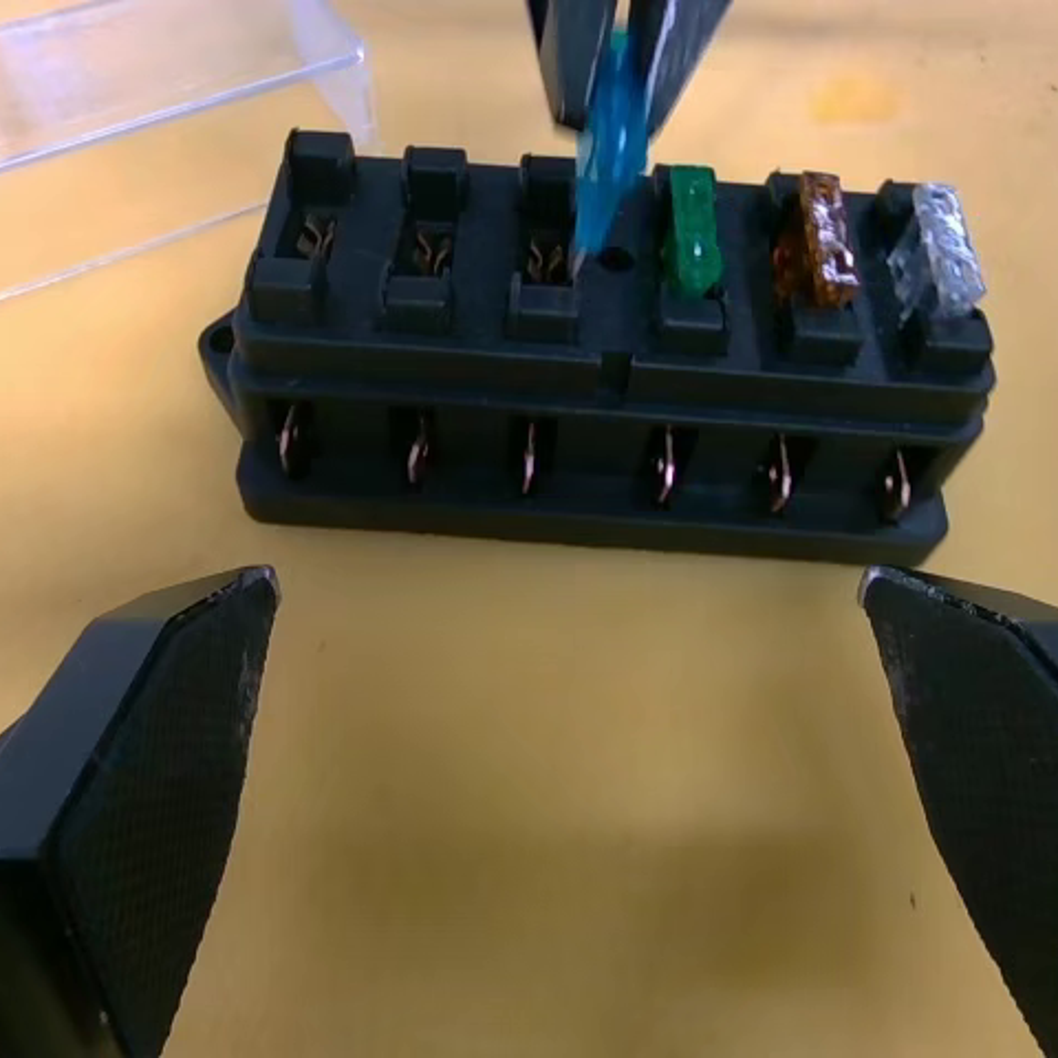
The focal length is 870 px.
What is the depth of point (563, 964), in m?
0.094
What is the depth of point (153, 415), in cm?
13.1
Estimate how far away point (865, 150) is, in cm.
17.0
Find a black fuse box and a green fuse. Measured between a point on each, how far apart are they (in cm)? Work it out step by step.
Black fuse box: at (422, 375), depth: about 10.7 cm
Green fuse: at (691, 247), depth: about 10.3 cm
Gap across the image: about 3.5 cm
Depth gap = 10.7 - 10.3 = 0.4 cm
Distance = sqrt(gap across the image^2 + depth gap^2) = sqrt(3.5^2 + 0.4^2) = 3.5 cm
